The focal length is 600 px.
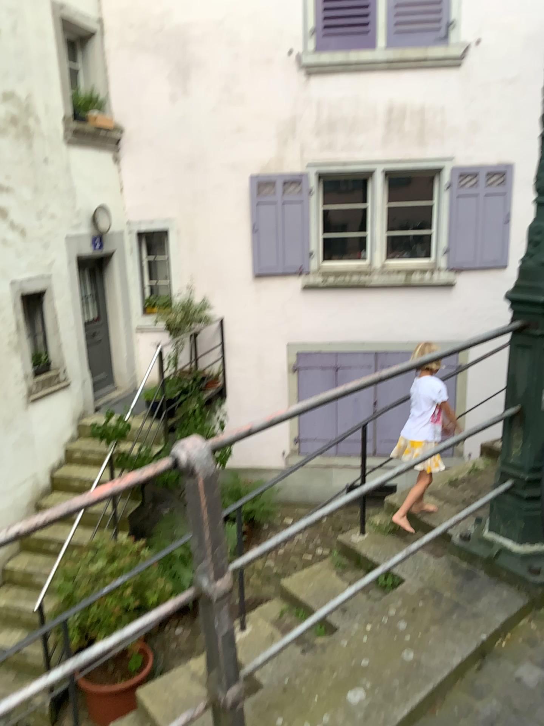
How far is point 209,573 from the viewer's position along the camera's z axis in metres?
1.34

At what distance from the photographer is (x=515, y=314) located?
6.92 ft

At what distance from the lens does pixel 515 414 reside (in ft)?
7.18

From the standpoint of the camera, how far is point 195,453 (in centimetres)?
127

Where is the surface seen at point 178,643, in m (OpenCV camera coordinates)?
(-0.61, 1.83, 3.88)

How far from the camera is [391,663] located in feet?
6.28

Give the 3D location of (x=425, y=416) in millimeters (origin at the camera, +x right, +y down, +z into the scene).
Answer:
(1047, 386, 4145)

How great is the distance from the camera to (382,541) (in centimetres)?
429

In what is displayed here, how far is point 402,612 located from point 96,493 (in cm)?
135

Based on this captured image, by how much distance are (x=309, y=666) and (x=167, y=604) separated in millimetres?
696

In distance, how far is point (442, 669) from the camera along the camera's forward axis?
188 centimetres

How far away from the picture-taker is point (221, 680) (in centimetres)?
143

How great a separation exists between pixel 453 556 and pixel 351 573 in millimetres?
1785

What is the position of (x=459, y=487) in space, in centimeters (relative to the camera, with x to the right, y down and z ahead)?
(142, 97, 459)

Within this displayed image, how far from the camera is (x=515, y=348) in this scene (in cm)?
213
